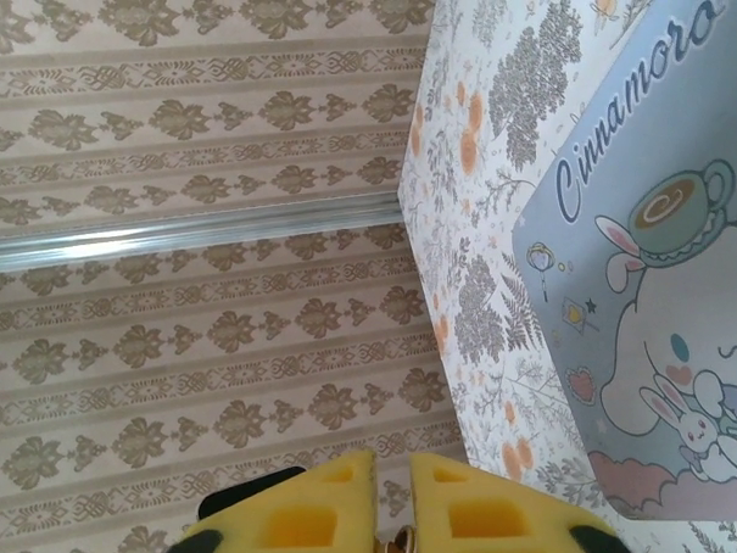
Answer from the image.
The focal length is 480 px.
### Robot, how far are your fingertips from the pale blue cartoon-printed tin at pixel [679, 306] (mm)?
95

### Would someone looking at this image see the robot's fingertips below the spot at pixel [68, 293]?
yes

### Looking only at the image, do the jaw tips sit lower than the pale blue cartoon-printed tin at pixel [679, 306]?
yes

